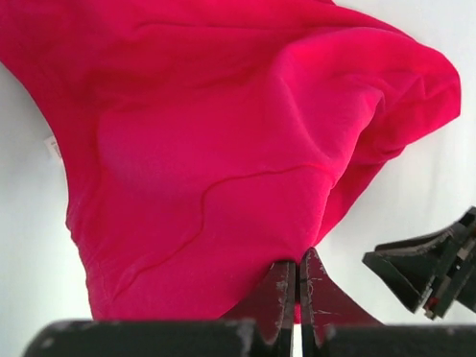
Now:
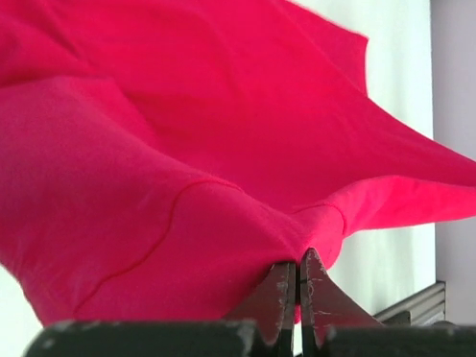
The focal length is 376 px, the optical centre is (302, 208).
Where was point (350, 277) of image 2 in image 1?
hidden
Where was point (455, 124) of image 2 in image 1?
out of view
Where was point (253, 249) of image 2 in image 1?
moved
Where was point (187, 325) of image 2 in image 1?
on the gripper
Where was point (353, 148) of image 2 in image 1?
hidden
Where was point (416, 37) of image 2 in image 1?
out of view
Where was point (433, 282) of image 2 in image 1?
out of view
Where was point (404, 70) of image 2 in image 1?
out of view
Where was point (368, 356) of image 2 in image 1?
on the gripper
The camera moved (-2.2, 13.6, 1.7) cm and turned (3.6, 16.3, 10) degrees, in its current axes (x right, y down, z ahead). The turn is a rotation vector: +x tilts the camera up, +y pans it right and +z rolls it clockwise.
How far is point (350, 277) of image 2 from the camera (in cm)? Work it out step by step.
Same point in image 1: hidden, so can't triangulate
Estimated depth: about 63.8 cm
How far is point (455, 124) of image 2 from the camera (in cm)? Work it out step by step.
Same point in image 1: out of view, so can't triangulate
Estimated depth: about 90.0 cm
